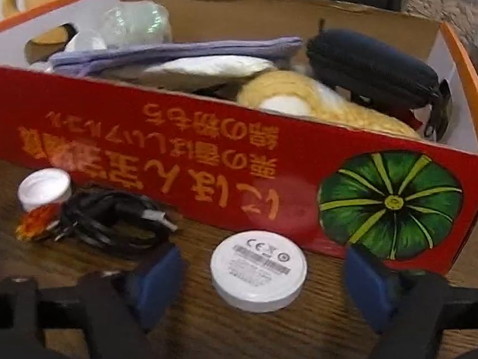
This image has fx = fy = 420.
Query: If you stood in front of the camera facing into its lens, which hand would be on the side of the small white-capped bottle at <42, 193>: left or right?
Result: right
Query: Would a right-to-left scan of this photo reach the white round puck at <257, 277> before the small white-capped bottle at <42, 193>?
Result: yes
